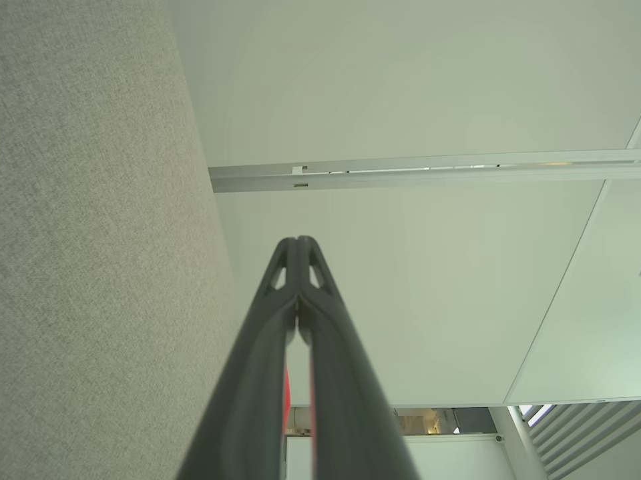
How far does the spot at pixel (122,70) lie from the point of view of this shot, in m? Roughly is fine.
0.22
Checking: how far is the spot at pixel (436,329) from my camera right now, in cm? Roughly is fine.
106
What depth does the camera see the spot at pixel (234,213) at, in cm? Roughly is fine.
82
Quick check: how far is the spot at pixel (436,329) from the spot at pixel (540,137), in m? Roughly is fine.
0.61
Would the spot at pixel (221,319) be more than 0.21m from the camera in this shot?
Yes
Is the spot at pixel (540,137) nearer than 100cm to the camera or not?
Yes
